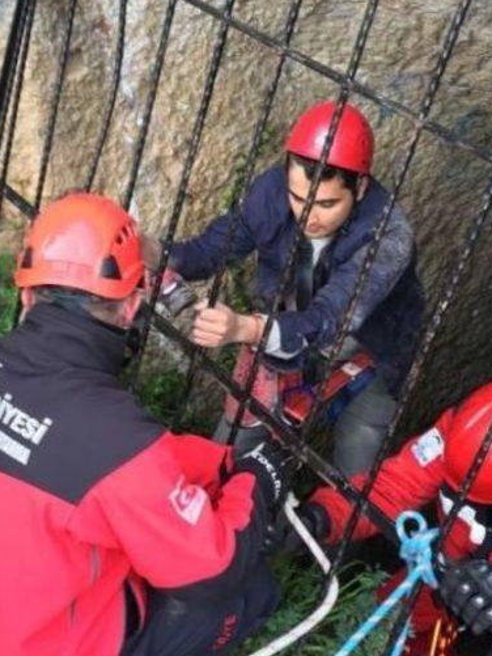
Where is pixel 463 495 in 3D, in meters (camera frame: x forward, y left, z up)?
(2.42, -0.50, -0.38)

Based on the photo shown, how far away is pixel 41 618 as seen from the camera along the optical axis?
2540 millimetres

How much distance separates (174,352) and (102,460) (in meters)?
2.09

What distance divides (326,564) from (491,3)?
6.94ft

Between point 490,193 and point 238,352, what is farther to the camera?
point 238,352

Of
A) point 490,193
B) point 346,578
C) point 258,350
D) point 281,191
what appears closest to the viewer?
point 490,193

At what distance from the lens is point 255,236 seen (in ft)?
12.2

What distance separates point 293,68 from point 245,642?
7.14ft

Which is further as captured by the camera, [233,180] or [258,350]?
[233,180]

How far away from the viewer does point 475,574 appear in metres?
2.60

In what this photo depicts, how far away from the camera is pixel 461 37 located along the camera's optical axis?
4.02 metres

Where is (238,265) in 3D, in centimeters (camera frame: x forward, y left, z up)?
(438, 3, 26)

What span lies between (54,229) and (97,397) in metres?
0.48

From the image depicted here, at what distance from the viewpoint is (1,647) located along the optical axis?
2.59 metres

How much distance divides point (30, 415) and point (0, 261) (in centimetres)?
188

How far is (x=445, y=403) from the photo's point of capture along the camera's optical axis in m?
6.15

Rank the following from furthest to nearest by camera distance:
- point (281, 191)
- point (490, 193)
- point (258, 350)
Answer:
1. point (281, 191)
2. point (258, 350)
3. point (490, 193)

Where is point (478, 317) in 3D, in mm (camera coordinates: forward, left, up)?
(5704, -1249, 56)

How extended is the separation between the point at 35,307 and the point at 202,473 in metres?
0.72

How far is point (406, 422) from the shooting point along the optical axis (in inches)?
227

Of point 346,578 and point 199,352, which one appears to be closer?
point 199,352

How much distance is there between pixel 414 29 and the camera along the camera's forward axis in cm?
401

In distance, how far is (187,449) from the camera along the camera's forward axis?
2990 millimetres
